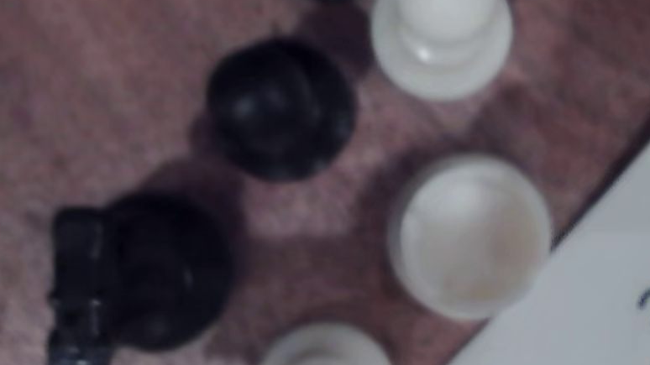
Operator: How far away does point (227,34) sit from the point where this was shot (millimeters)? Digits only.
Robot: 139
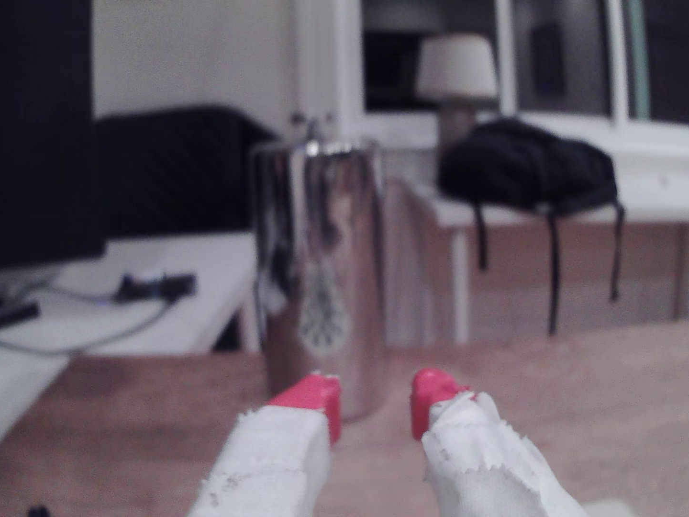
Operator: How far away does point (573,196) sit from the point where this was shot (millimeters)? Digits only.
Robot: 616
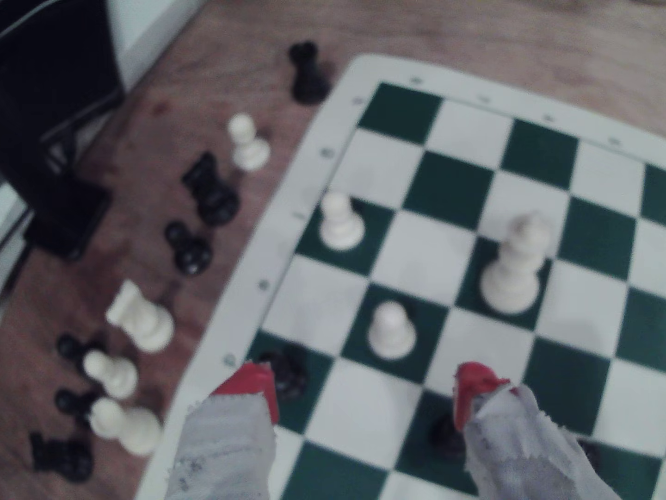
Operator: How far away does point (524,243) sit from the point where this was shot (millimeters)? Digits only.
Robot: 188
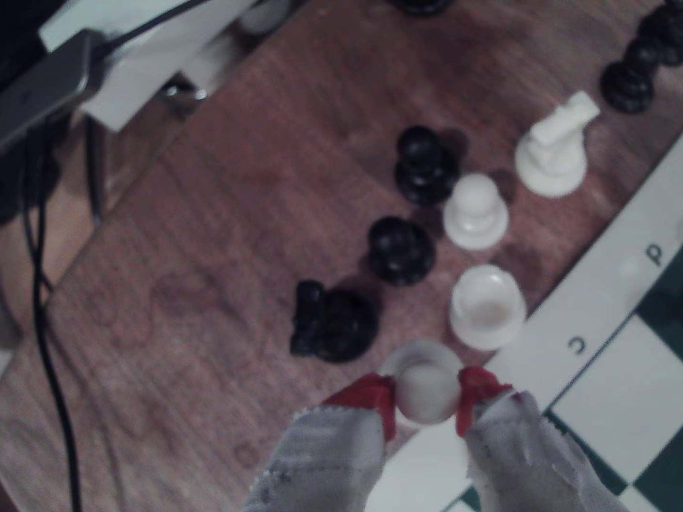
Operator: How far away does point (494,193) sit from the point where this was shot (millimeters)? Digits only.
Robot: 139
